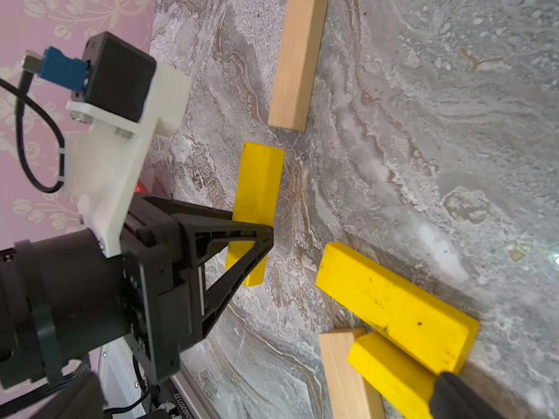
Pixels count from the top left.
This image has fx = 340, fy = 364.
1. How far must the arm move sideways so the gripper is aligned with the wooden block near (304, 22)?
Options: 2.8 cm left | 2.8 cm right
2.8 cm right
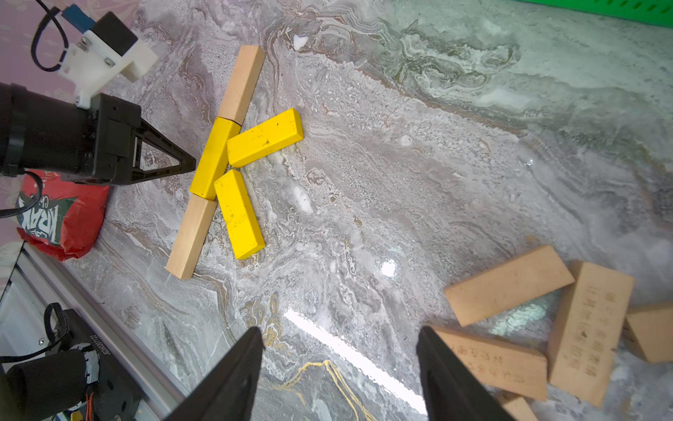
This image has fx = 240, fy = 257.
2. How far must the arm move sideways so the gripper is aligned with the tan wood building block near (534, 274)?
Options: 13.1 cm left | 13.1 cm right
13.1 cm right
